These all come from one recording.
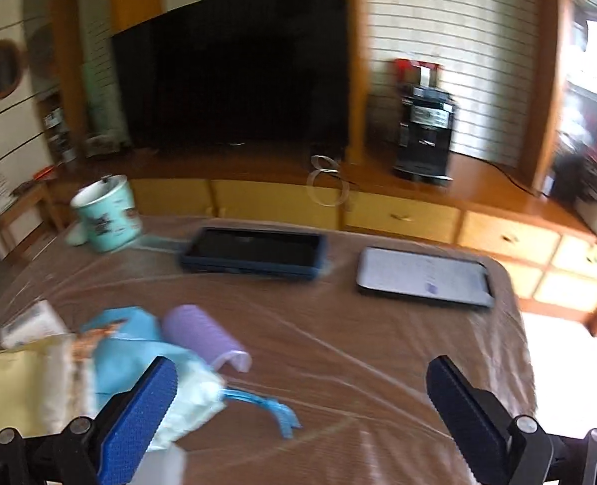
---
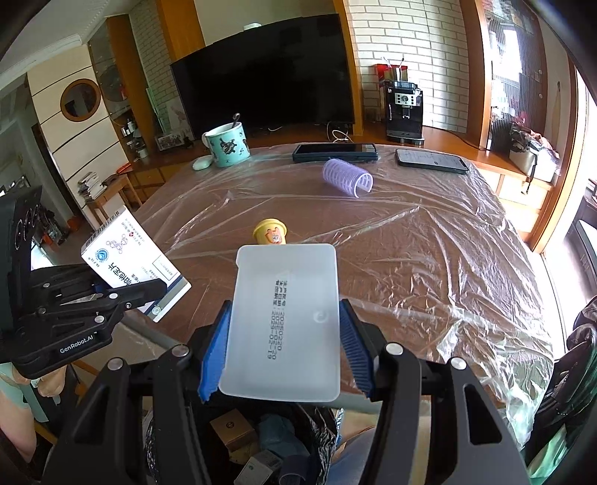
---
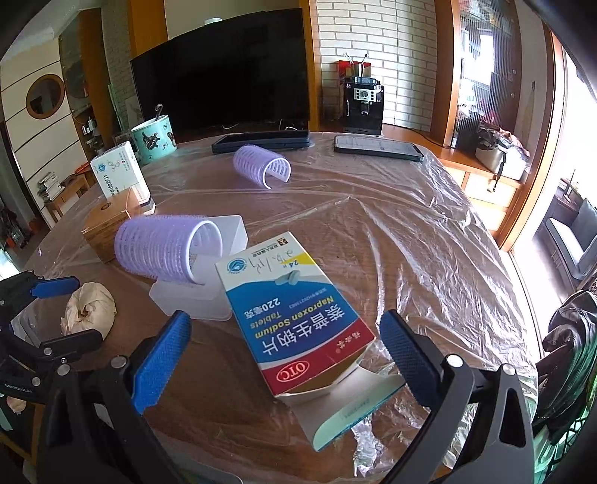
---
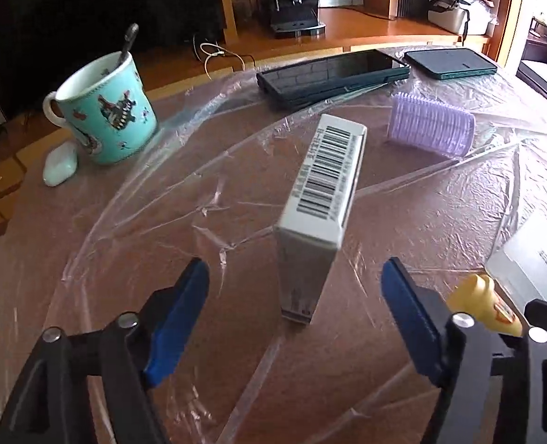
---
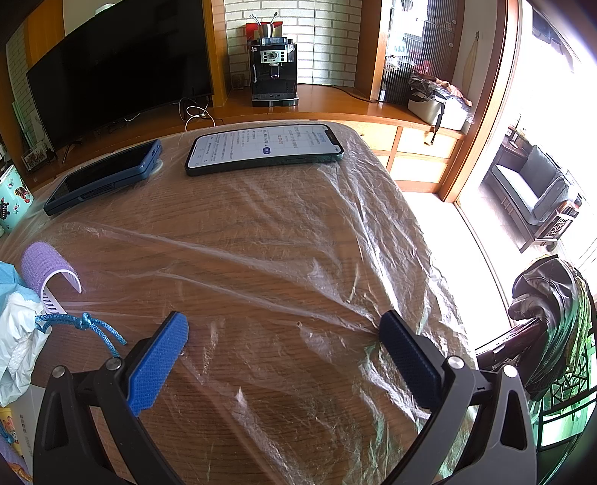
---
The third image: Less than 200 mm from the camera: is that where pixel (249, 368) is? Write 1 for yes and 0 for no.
1
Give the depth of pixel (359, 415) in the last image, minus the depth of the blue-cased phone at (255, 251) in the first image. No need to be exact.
-237 mm.
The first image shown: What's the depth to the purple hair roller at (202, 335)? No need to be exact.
About 213 mm.
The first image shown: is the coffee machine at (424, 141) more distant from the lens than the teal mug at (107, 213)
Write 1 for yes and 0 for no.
1
